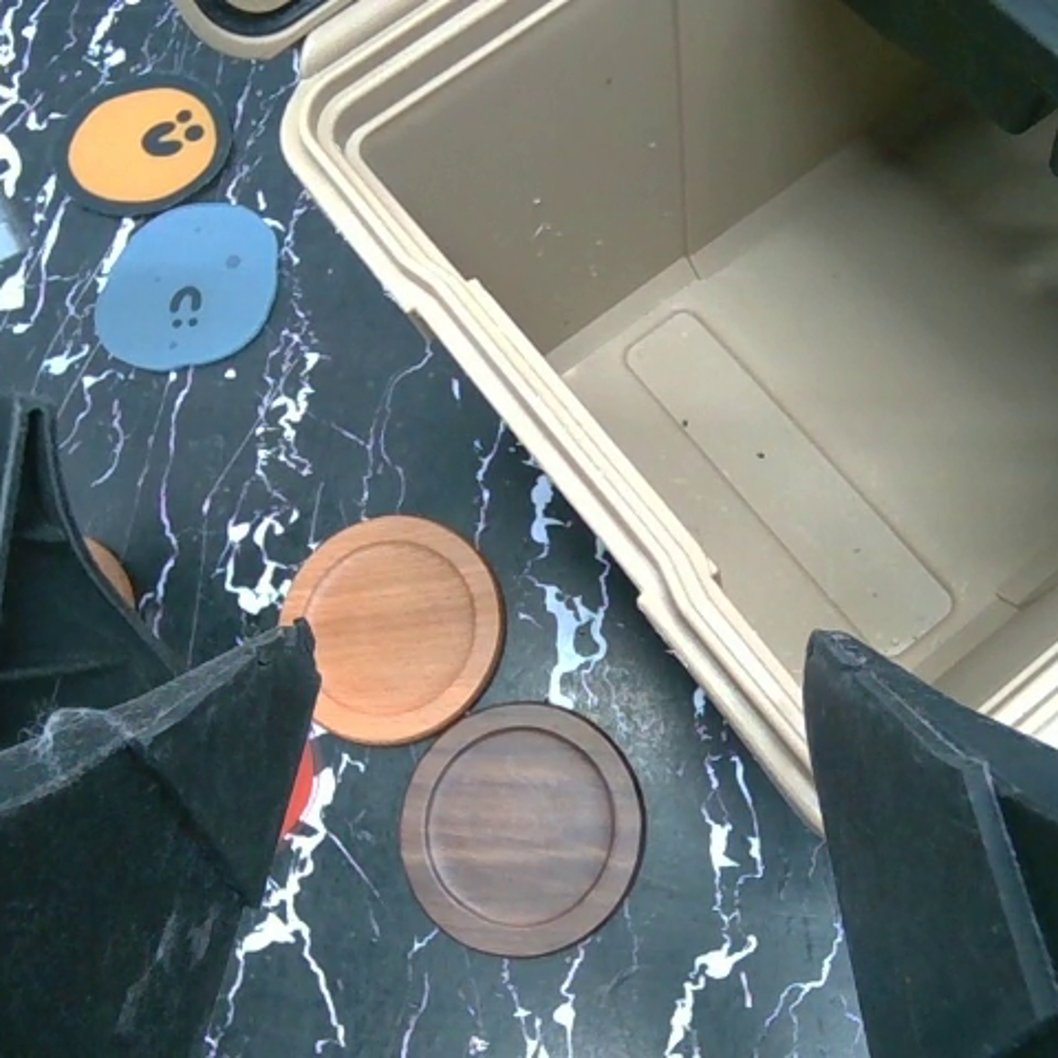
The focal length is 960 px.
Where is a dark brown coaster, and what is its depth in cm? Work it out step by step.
Position in the image: (521, 827)
Opposite edges: (433, 920), (612, 741)
Apparent span = sqrt((612 - 433)^2 + (920 - 741)^2) = 253 px
Real span ≈ 8.9 cm
Distance from the camera = focal length * real span / apparent span = 960 * 8.9 / 253 = 33.8 cm
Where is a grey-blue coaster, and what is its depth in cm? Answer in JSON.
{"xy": [186, 285], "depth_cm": 43.3}
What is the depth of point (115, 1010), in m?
0.088
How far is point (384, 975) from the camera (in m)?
0.341
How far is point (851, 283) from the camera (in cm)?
39.6
